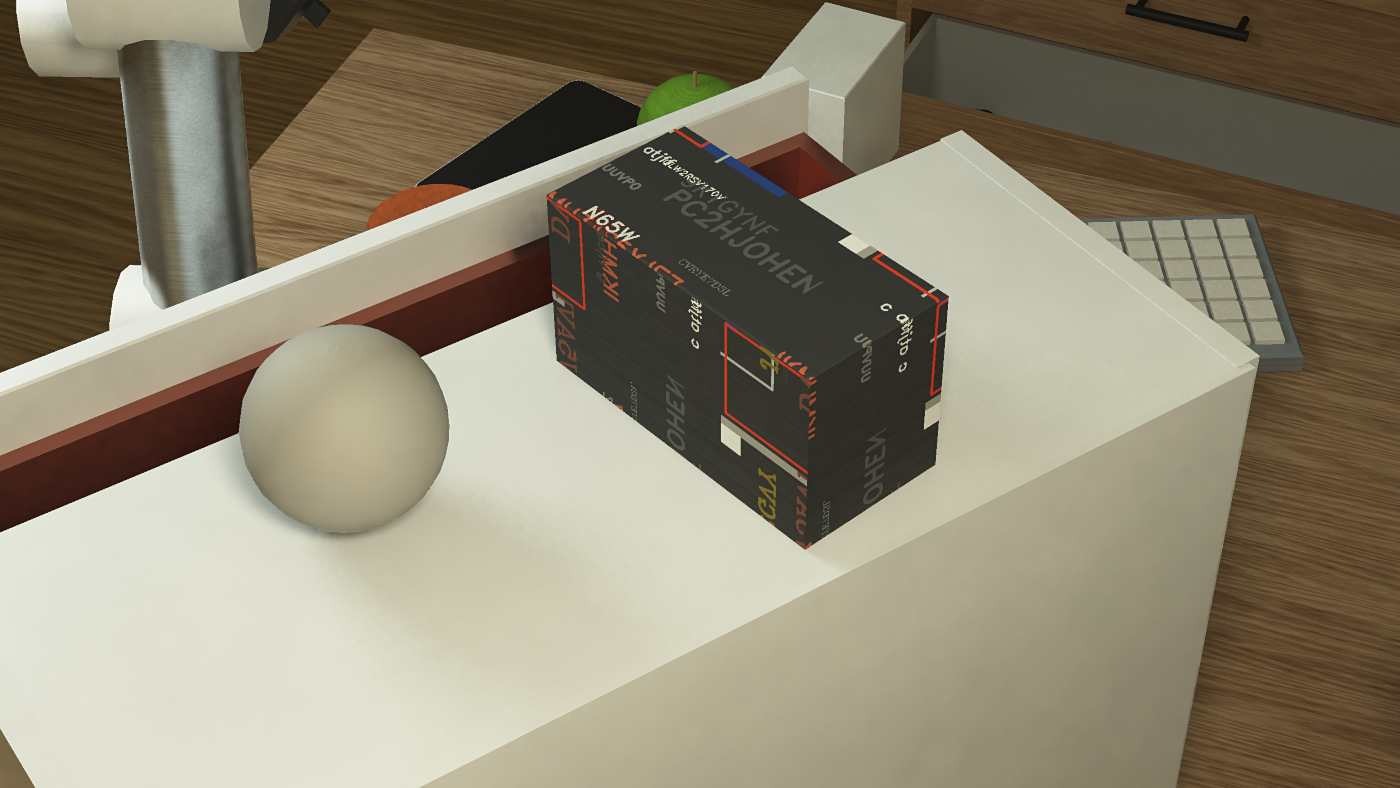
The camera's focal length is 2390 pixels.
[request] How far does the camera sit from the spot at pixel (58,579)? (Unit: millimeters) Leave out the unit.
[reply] 763
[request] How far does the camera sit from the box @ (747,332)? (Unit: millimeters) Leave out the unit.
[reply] 738
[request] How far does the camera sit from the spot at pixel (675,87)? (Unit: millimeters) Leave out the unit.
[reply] 1424
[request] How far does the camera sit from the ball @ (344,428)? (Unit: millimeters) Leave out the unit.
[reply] 733
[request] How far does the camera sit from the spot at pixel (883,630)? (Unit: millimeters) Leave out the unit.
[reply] 794
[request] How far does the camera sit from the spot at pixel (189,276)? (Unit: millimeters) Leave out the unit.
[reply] 1029
